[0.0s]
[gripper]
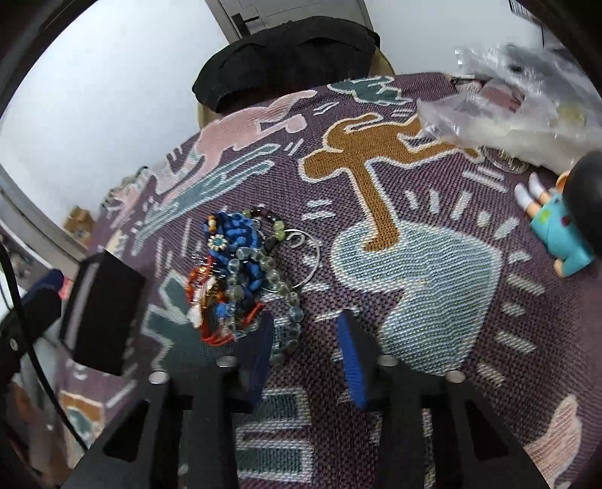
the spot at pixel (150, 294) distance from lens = 0.199 m
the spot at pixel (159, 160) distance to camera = 0.357 m
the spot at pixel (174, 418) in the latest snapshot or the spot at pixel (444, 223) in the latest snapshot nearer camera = the spot at pixel (174, 418) in the latest snapshot
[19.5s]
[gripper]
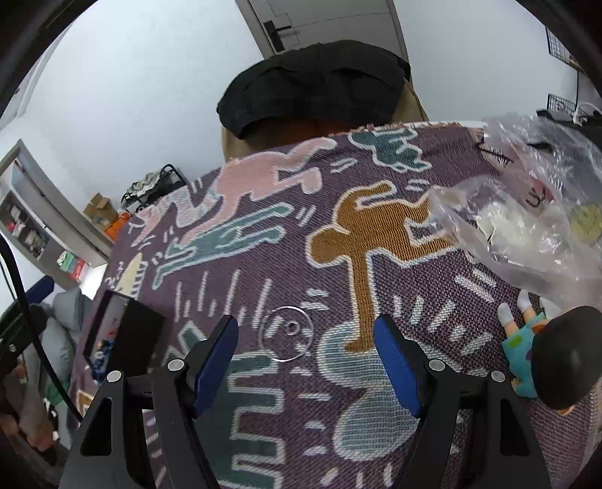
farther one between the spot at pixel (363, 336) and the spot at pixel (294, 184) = the spot at pixel (294, 184)
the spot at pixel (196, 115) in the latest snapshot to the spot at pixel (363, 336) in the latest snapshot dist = 1.772 m
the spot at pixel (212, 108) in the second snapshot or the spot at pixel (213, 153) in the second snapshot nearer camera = the spot at pixel (212, 108) in the second snapshot
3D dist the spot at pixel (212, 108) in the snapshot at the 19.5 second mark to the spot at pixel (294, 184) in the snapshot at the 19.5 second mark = 1.488 m
